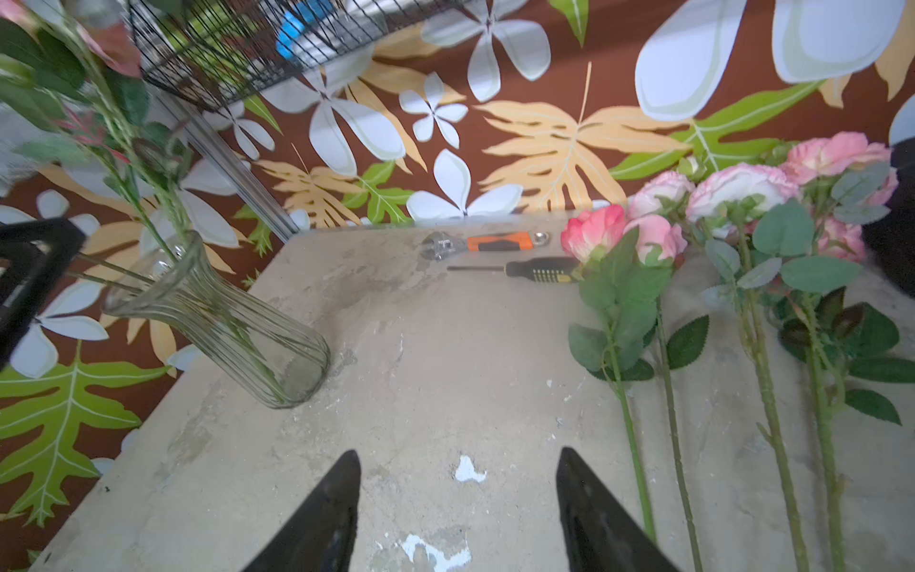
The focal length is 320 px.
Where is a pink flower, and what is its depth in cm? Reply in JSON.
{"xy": [595, 229], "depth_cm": 34.1}
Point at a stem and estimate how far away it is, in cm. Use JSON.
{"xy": [662, 336], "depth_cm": 29.8}
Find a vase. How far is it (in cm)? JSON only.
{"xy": [271, 352], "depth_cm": 38.1}
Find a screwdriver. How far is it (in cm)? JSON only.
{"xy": [548, 269], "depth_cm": 37.9}
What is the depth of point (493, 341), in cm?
37.5
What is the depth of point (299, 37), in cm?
30.9
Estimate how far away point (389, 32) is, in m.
0.256
